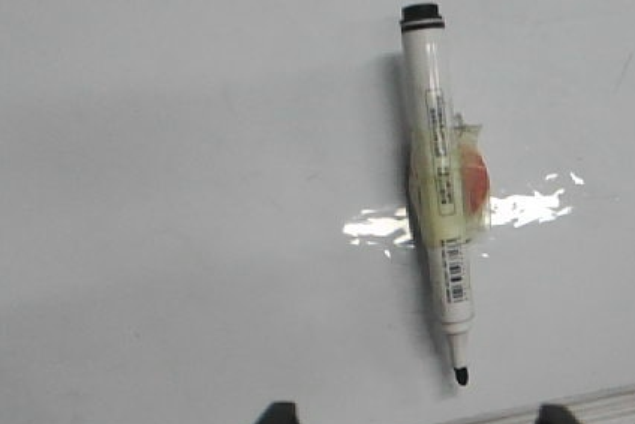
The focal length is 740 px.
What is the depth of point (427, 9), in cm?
24.5
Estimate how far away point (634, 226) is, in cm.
29.8
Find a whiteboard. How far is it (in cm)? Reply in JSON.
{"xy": [175, 253], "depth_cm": 27.4}
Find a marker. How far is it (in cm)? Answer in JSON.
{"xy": [436, 185], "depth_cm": 25.9}
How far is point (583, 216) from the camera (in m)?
0.294
